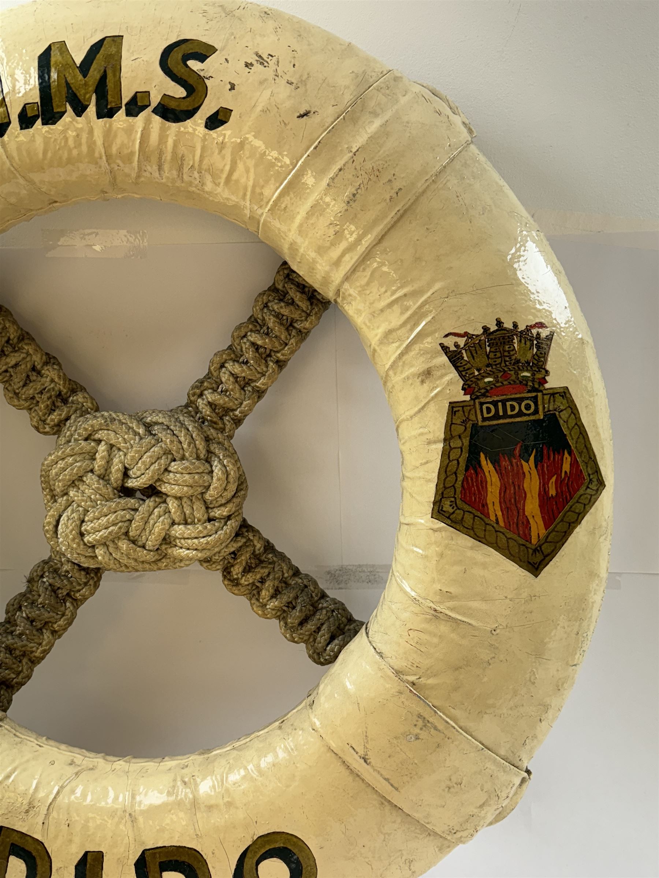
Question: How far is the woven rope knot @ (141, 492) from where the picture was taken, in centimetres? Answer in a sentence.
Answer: The woven rope knot @ (141, 492) sits 92 cm from the camera.

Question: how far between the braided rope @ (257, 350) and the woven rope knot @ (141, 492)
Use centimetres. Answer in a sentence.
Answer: The distance from the braided rope @ (257, 350) to the woven rope knot @ (141, 492) is 15 cm.

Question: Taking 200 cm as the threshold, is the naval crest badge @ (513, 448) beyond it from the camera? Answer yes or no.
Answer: no

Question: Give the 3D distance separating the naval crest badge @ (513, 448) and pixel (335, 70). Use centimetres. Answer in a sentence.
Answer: The distance of the naval crest badge @ (513, 448) from pixel (335, 70) is about 31 cm.

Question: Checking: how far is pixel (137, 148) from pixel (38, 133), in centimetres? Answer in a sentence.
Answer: The segment joining pixel (137, 148) and pixel (38, 133) has a length of 7 cm.

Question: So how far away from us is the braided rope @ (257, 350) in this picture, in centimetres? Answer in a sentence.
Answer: The depth of the braided rope @ (257, 350) is 93 cm.

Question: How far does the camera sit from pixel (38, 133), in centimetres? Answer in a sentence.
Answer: The z-distance from the camera to pixel (38, 133) is 83 cm.

